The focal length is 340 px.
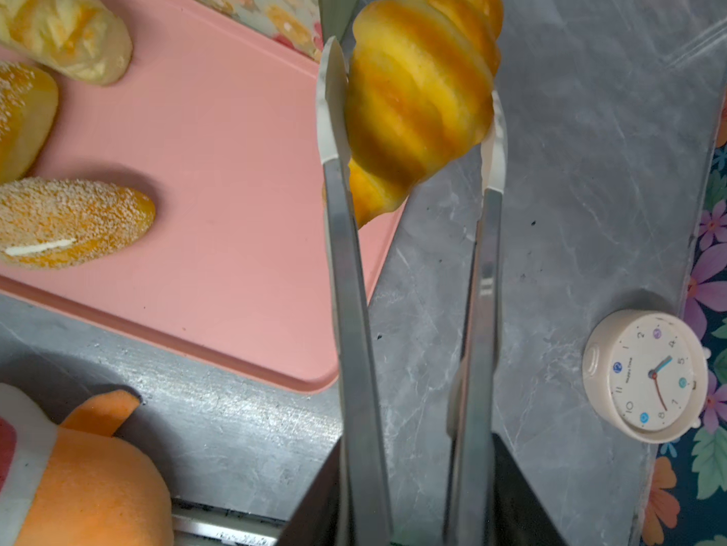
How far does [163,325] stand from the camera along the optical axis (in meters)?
0.33

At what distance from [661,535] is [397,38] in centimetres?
56.5

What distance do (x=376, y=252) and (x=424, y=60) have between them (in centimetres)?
21.3

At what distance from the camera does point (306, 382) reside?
0.33m

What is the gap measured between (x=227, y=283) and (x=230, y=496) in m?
0.17

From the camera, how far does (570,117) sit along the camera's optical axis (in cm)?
34.9

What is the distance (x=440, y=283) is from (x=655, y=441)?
0.26 metres

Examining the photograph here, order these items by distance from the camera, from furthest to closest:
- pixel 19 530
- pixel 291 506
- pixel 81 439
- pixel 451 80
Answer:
pixel 291 506 → pixel 81 439 → pixel 19 530 → pixel 451 80

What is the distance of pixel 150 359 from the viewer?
33.2 cm

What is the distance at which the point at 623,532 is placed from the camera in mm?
349

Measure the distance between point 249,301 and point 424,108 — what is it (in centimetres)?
24.9

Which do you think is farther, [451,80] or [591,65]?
[591,65]

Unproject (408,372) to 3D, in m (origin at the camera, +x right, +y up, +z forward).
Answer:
(0.048, -0.090, 0.341)

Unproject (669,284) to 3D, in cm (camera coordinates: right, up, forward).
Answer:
(35.8, -1.3, 35.4)

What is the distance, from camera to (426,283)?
342mm

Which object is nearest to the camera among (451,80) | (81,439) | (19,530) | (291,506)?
(451,80)

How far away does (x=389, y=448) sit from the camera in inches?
13.38

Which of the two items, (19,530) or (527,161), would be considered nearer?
(19,530)

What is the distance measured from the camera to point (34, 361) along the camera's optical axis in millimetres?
329

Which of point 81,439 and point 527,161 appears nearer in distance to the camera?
point 81,439

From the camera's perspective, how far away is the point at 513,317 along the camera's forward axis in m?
0.34

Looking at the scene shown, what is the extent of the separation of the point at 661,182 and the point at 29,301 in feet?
2.04

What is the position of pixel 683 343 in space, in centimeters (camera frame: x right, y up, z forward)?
(33.6, -7.1, 31.7)
